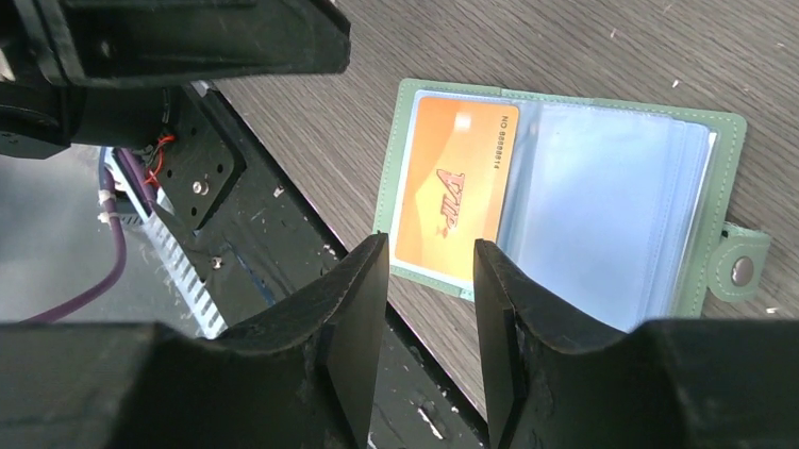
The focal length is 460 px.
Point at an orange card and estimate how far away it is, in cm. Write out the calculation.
Location: (462, 145)
Edge pixels: (437, 271), (470, 101)
Span in pixels = √((470 − 437)² + (271 − 101)²) = 173 px
True span ≈ 8.6 cm
Distance = focal length × true span ÷ span in pixels = 460 × 8.6 ÷ 173 = 22.9 cm
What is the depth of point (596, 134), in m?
0.19
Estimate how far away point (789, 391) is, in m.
0.03
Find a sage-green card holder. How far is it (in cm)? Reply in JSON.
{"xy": [716, 263], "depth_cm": 17.7}
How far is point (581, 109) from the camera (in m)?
0.19
